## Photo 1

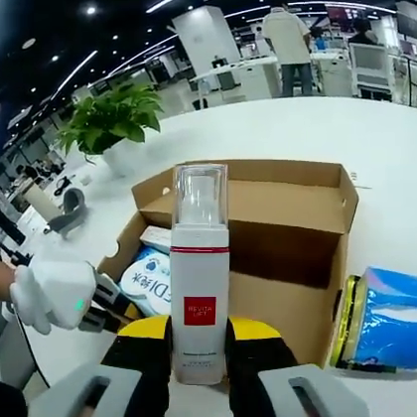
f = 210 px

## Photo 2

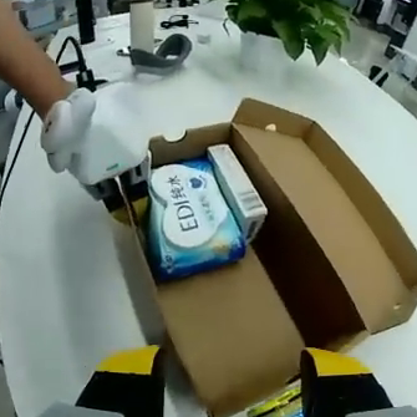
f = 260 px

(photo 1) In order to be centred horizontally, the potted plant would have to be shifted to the right.
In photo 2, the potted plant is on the right.
